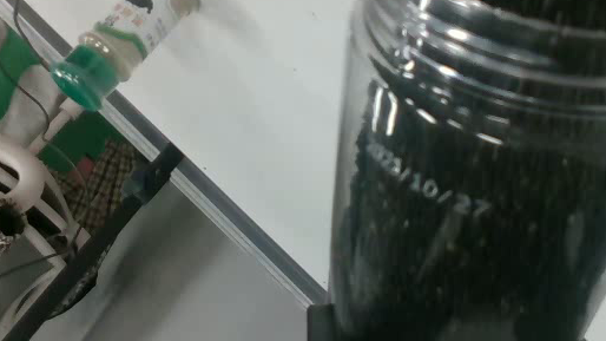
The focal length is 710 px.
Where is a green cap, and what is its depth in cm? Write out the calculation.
Location: (85, 76)
Edges: (68, 97), (100, 54)
Apparent size = √((100 - 68)² + (97 - 54)²) = 54 px
Real size ≈ 3.4 cm
Distance from the camera = focal length × real size / apparent size = 710 × 3.4 / 54 = 44.7 cm
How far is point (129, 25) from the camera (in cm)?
44.2
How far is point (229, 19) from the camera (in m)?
0.474
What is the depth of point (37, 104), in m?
1.973
